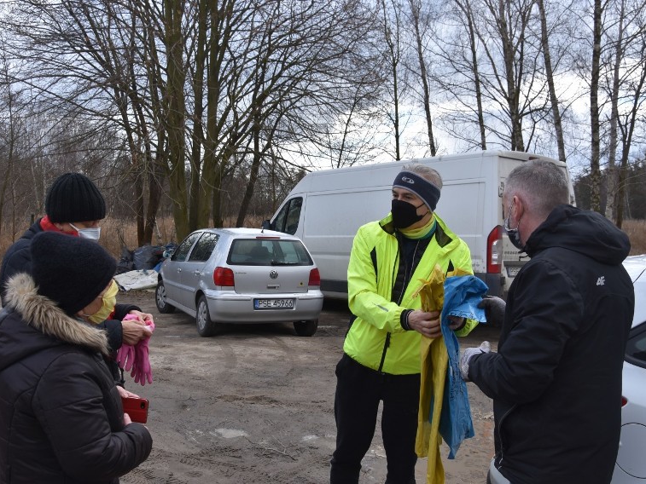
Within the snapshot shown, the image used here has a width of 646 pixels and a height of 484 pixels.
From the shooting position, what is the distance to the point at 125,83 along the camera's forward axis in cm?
1421

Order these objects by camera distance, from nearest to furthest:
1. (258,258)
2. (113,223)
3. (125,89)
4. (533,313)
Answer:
1. (533,313)
2. (258,258)
3. (125,89)
4. (113,223)

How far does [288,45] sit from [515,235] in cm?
1393

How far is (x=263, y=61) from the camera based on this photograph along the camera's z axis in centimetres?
1553

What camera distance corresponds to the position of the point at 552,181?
2146mm

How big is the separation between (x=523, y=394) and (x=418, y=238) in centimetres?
120

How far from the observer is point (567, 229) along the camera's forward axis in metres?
2.05

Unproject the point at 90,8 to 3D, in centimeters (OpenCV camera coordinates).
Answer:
(-534, -537, 1368)

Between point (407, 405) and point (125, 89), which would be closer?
point (407, 405)

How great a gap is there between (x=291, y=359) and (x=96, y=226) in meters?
4.72

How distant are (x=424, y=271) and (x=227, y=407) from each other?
3391 millimetres

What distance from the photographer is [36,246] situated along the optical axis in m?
1.89

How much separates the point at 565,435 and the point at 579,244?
629 millimetres

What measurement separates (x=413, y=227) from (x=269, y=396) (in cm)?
361

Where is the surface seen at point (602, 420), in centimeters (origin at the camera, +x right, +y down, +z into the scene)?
(92, 59, 200)

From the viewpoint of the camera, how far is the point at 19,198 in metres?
28.5

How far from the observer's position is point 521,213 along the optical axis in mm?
2203

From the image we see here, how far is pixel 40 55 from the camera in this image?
45.6ft

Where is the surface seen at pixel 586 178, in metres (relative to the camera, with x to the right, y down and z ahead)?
(13.53, -3.26, 30.98)

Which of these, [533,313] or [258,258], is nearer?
[533,313]

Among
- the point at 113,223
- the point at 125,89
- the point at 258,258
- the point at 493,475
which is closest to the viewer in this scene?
the point at 493,475

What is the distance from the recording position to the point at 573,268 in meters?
1.97
